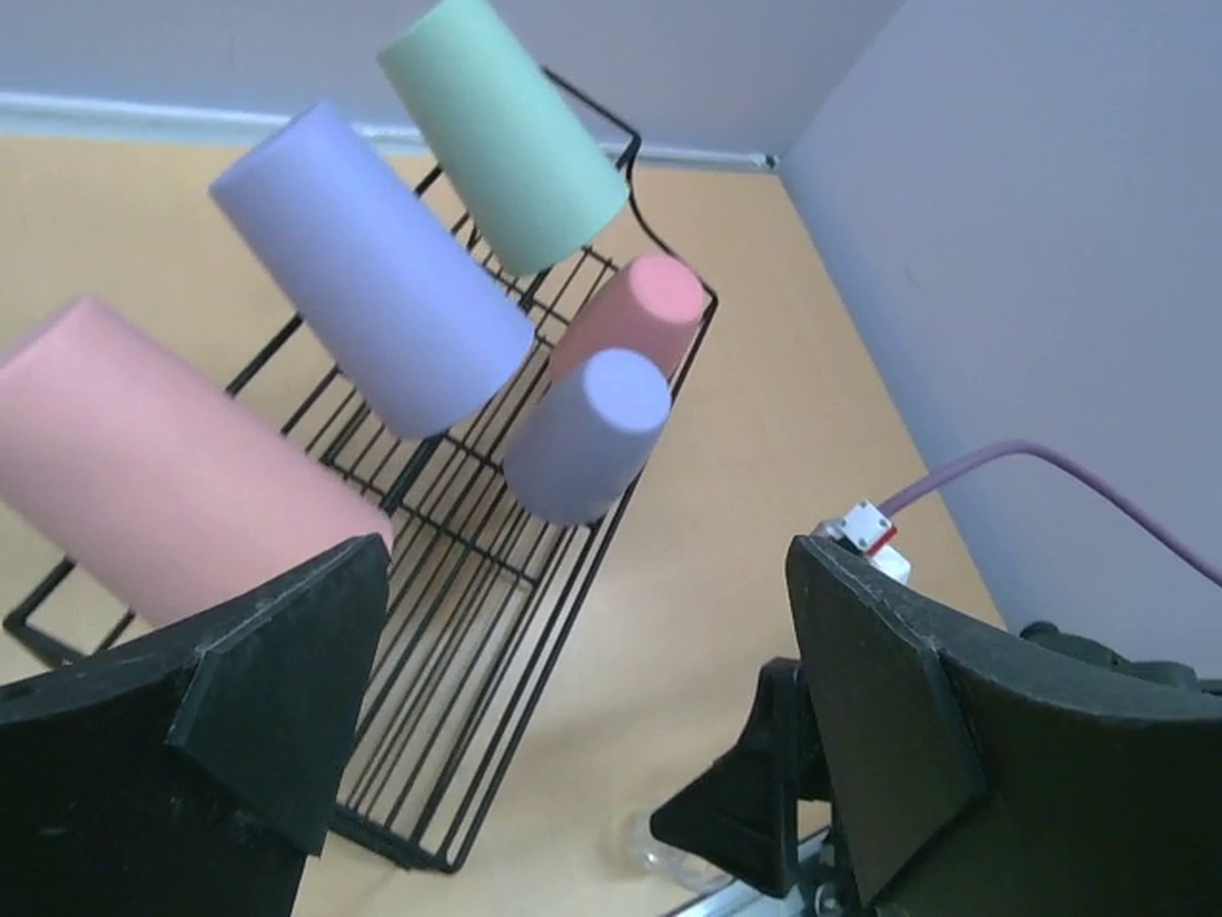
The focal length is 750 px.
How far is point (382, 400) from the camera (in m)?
0.334
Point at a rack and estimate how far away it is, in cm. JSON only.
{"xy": [489, 581], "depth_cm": 57.8}
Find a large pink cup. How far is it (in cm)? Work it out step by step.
Pixel: (142, 469)
Edges: (97, 578), (232, 401)
Span in the image = sqrt((232 - 97)**2 + (578 - 401)**2) = 223 px
Real span ~ 7.1 cm
Depth = focal length * real span / span in the image = 750 * 7.1 / 223 = 23.9 cm
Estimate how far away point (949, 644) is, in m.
0.089
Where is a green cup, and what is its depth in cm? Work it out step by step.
Pixel: (527, 170)
Edges: (448, 172), (556, 90)
Span in the image = sqrt((556 - 448)**2 + (172 - 90)**2) = 136 px
Real span ~ 7.1 cm
Depth = focal length * real span / span in the image = 750 * 7.1 / 136 = 39.2 cm
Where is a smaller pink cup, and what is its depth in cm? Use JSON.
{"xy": [646, 310], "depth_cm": 43.1}
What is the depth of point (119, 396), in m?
0.223
